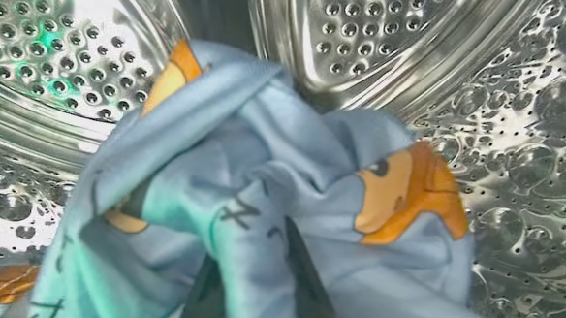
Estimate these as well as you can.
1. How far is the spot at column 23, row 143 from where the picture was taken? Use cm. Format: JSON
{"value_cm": 33}
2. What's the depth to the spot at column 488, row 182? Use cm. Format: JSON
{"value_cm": 28}
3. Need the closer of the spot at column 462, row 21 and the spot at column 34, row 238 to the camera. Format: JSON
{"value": "spot at column 34, row 238"}
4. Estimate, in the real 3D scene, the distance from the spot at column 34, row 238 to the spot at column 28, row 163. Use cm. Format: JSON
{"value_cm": 6}
